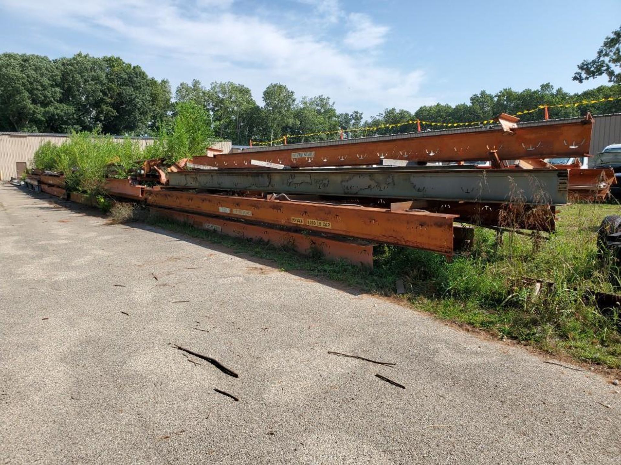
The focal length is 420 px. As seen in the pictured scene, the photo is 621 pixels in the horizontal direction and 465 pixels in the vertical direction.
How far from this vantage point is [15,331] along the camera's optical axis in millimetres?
3840

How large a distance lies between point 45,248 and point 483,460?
8064 mm

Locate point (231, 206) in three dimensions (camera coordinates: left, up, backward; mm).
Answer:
(1473, 479, -7844)

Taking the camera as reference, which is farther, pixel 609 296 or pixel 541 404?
pixel 609 296

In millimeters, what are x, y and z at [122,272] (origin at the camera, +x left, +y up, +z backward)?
(2631, -564, -5898)

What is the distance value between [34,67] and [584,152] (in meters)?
67.8

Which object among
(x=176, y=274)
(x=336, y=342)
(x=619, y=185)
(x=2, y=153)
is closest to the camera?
(x=336, y=342)

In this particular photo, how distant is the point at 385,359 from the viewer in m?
3.22

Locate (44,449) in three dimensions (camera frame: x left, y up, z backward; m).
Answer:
(1.43, -1.16, -2.26)

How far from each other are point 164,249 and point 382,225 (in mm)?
4176

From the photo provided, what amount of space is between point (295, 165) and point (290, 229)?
58.1 inches

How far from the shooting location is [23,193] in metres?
24.4

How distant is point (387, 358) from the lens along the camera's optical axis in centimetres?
325

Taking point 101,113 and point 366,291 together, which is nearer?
point 366,291

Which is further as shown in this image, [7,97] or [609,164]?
[7,97]

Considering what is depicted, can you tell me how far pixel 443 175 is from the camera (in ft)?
16.7

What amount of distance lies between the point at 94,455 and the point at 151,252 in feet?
17.3

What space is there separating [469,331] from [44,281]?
5.24 meters

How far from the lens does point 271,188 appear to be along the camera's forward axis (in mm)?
7742

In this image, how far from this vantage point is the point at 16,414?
2.56 m

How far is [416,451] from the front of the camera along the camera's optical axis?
220 centimetres

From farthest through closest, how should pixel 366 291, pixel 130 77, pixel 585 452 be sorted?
1. pixel 130 77
2. pixel 366 291
3. pixel 585 452

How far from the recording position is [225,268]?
19.6 ft
